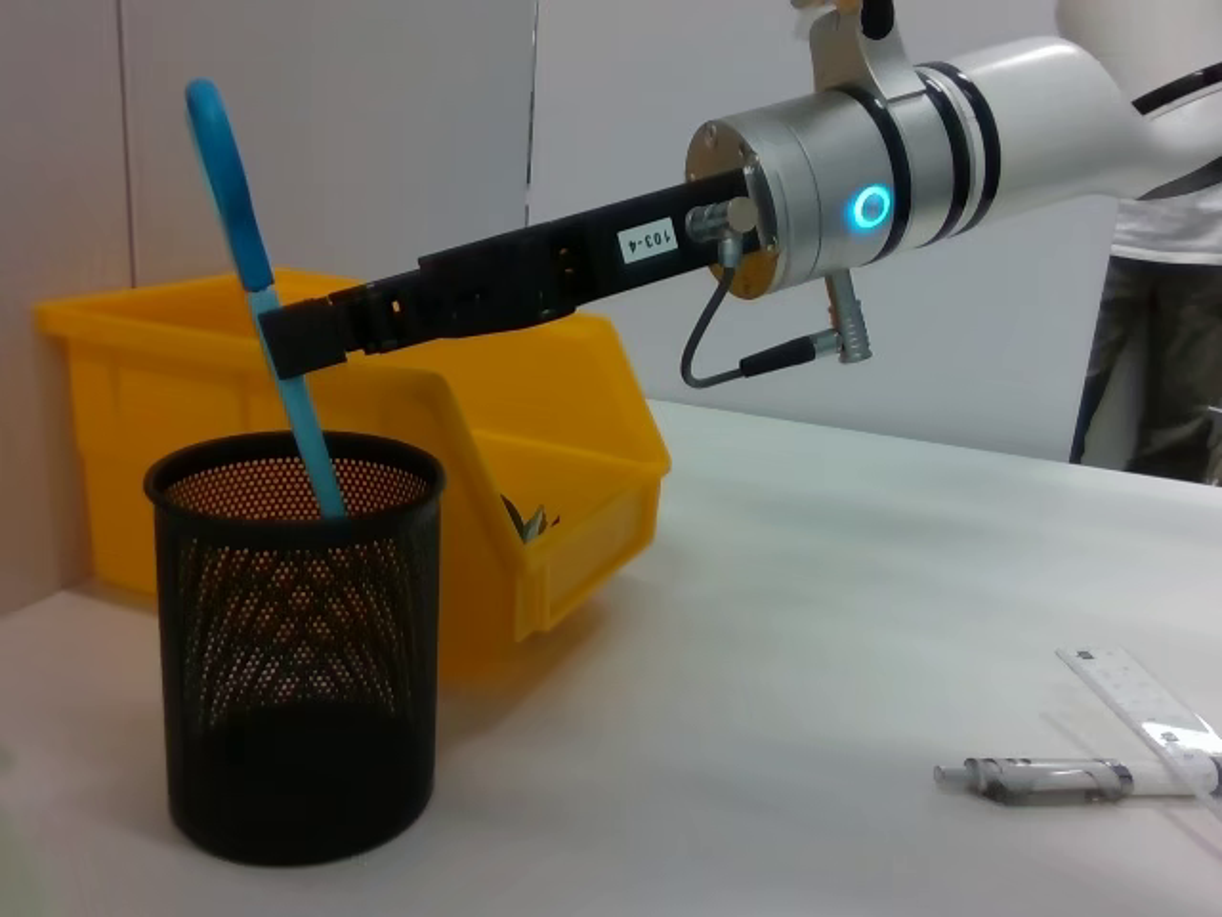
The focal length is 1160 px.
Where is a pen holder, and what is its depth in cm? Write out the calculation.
Location: (294, 650)
Opposite edges: (161, 648), (436, 648)
Span in the image = 436 - 161 = 275 px
Real span ≈ 7.5 cm
Distance = focal length · real span / span in the image = 1160 · 7.5 / 275 = 31.6 cm
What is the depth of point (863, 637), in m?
0.49
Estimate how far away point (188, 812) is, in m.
0.33
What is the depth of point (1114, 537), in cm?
63.4
